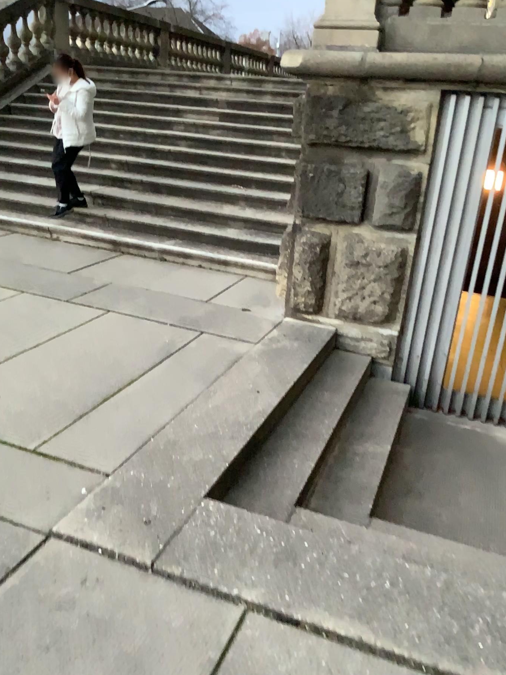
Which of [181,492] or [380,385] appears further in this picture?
[380,385]

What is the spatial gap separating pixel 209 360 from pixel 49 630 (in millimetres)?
2052

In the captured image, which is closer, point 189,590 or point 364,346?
point 189,590

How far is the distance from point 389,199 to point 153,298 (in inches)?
75.2

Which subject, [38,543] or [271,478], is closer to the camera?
[38,543]

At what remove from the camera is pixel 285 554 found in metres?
2.09

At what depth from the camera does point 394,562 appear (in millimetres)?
2101

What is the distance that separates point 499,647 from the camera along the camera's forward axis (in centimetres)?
180

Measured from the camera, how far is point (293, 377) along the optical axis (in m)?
3.52

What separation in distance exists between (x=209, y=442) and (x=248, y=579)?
86cm

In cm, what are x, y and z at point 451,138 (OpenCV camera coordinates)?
(125, -126, 373)

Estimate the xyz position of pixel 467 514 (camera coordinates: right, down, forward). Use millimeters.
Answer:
(1159, 956, 3214)

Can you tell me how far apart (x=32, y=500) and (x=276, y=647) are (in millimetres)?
1085

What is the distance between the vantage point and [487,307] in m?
3.93

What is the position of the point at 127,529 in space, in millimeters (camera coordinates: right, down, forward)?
(-450, 689, 2159)

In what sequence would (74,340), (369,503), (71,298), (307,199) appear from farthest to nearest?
(71,298), (307,199), (74,340), (369,503)

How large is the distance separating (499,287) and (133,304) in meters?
2.56

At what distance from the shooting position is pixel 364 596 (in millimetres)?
1937

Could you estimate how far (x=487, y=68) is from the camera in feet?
11.2

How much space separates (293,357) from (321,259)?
2.65 ft

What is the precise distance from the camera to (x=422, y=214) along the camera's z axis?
391cm

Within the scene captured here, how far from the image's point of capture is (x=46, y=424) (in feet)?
9.15

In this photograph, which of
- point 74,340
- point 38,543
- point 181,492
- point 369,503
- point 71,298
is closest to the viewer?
point 38,543
